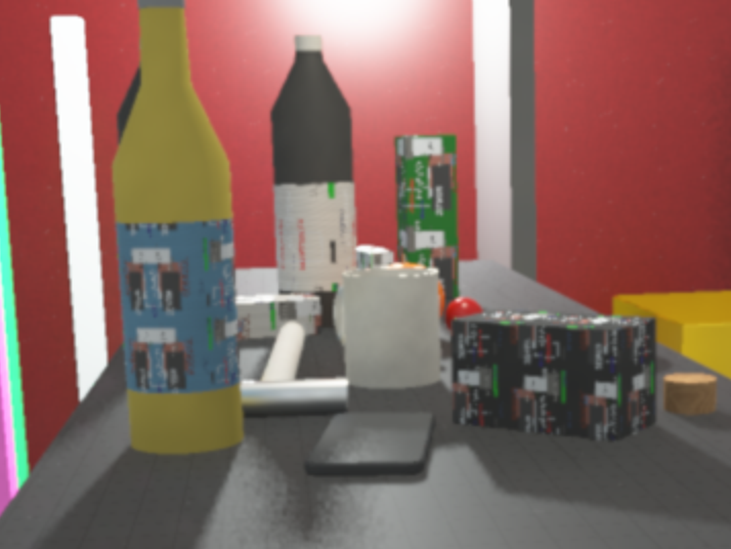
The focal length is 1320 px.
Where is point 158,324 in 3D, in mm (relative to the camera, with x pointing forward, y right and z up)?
(853, -133, -32)

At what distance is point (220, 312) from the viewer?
86.6 centimetres

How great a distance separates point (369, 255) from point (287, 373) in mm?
548

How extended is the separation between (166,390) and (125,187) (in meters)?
0.132

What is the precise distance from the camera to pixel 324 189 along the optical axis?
1424 mm

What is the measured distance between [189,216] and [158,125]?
0.196 feet

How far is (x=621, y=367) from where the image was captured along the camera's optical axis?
0.853 meters

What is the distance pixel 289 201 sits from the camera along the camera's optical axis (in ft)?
4.697

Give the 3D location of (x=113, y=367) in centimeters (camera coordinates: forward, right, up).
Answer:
(121.6, -23.2, -8.6)

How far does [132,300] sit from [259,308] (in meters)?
0.511

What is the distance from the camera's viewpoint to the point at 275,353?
3.659ft

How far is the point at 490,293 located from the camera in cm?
170.9

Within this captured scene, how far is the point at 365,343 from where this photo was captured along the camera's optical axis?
3.516 feet

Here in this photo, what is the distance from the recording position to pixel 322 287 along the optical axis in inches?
56.43
